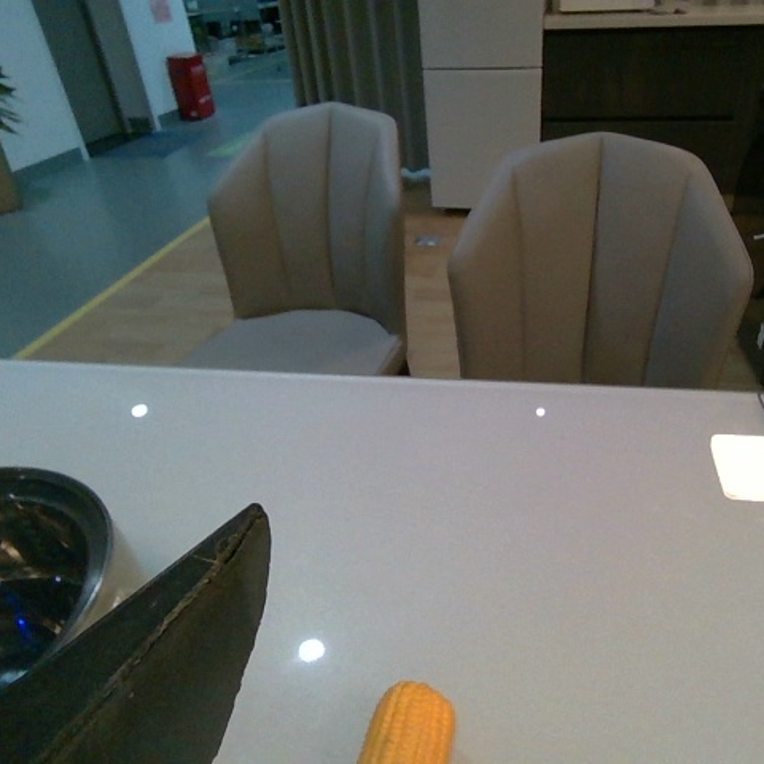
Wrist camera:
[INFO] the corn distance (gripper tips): 33.5 centimetres.
